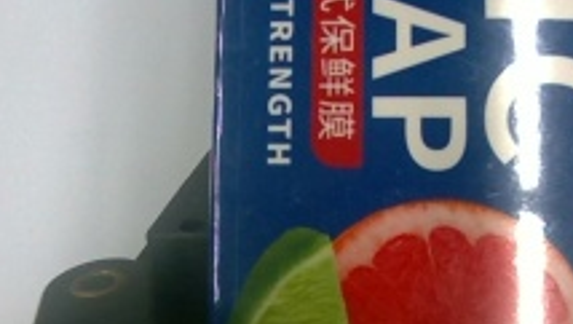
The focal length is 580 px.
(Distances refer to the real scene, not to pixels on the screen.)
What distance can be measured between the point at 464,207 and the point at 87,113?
24.6 cm

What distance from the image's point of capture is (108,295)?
0.258ft

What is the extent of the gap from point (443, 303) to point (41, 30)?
0.279 m

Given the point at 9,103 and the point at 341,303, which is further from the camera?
the point at 9,103

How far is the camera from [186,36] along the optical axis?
28.1cm

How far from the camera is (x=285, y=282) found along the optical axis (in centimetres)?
6.3

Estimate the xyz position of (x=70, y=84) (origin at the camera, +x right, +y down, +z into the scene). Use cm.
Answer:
(-9.6, -3.5, 28.6)

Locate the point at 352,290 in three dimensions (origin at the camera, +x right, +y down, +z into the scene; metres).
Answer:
(0.007, 0.014, 0.062)

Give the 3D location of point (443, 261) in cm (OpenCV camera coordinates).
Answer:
(1.7, 1.1, 6.1)

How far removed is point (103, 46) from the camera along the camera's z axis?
11.31 inches

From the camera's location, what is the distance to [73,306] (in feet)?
0.252

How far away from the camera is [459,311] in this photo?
6.0 cm

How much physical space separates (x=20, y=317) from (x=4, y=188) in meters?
0.057

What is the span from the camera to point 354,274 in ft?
0.204

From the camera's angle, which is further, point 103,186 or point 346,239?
point 103,186

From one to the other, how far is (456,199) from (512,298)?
12 mm

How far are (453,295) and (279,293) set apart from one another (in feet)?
0.062

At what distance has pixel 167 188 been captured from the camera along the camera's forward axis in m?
0.264

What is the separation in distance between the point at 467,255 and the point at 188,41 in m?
0.237

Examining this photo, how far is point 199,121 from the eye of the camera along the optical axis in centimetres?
26.9
